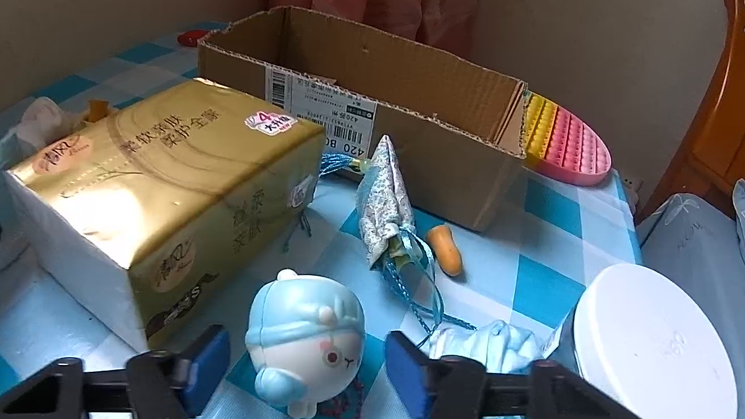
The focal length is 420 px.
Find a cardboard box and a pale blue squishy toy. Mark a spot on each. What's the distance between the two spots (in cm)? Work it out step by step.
Cardboard box: pixel (441, 127), depth ≈ 22.9 cm
Pale blue squishy toy: pixel (305, 335), depth ≈ 14.3 cm
Offset across the image ≈ 12.4 cm
Depth offset = 22.9 - 14.3 = 8.6 cm
Distance = √(offset across the image² + depth offset²) = √(12.4² + 8.6²) = 15.1 cm
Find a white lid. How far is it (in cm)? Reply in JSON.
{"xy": [646, 345], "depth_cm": 12.2}
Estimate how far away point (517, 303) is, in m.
0.227
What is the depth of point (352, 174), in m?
0.279
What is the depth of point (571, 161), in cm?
35.9
